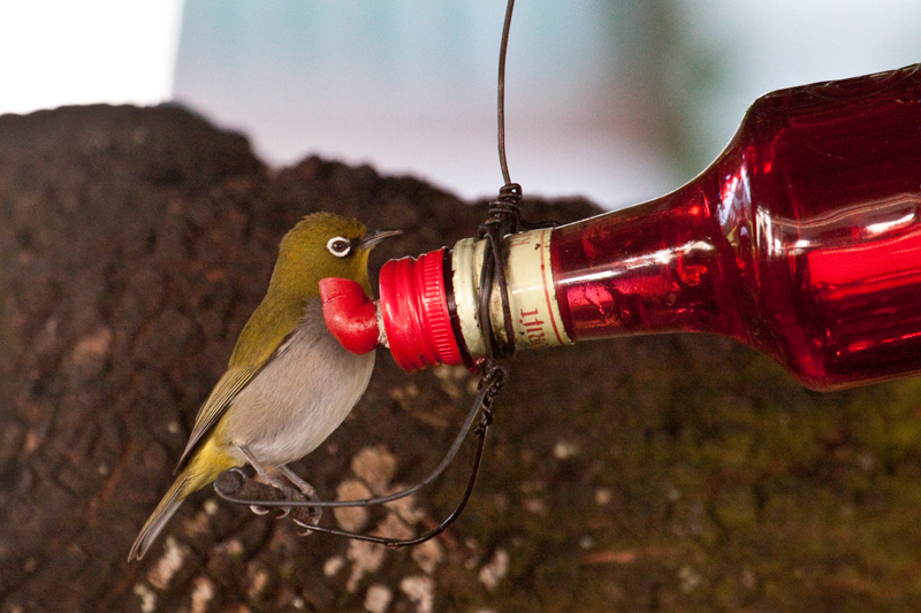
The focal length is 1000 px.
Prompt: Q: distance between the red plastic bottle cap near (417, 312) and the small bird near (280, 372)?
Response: 6.6cm

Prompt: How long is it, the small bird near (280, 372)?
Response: 12.0cm

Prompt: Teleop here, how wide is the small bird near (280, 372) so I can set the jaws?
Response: 3.9cm

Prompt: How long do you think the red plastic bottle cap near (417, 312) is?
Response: 2.7cm

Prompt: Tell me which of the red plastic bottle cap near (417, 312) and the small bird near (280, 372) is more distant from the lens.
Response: the small bird

